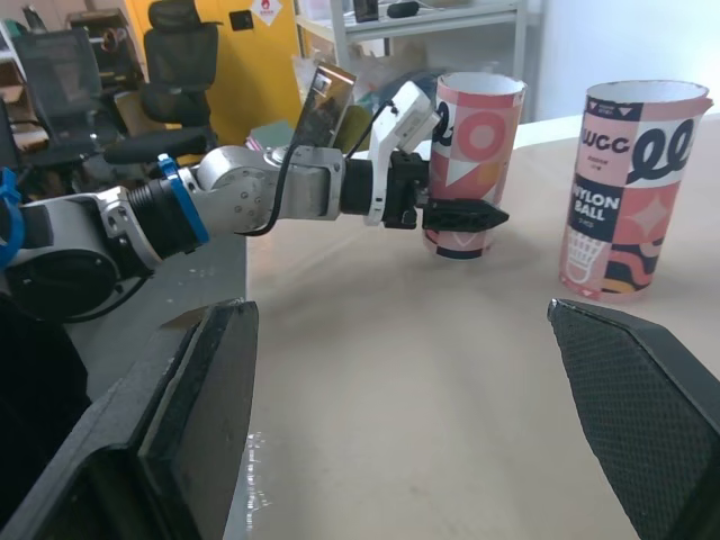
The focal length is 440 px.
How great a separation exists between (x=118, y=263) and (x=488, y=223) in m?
0.30

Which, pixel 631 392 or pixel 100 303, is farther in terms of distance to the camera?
pixel 100 303

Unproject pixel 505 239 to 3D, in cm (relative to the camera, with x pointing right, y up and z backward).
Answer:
(14.1, 3.2, -42.8)

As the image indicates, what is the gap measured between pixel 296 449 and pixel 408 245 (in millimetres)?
241

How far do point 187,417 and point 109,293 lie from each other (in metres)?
0.31

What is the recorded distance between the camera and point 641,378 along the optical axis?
7.2 centimetres

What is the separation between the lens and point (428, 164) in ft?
1.23

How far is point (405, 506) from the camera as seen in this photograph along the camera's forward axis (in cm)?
21.7

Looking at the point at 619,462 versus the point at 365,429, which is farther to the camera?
the point at 365,429

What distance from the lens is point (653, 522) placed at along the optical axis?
69 millimetres

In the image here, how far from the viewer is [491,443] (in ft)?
0.80

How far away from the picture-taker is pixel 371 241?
0.45 meters

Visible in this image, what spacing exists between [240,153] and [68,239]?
0.14 metres

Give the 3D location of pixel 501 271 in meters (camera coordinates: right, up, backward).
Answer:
(0.123, 0.000, -0.385)

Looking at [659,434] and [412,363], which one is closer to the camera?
[659,434]

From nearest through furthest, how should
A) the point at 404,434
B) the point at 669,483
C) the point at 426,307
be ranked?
the point at 669,483, the point at 404,434, the point at 426,307

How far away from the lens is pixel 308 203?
36.8 cm

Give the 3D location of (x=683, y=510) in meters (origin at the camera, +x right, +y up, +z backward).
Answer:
(0.047, -0.034, -0.063)

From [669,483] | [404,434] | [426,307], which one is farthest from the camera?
[426,307]

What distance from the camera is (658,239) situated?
308mm

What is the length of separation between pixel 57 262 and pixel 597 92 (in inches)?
15.20

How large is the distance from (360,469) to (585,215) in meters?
0.23

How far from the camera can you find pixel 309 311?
1.176ft
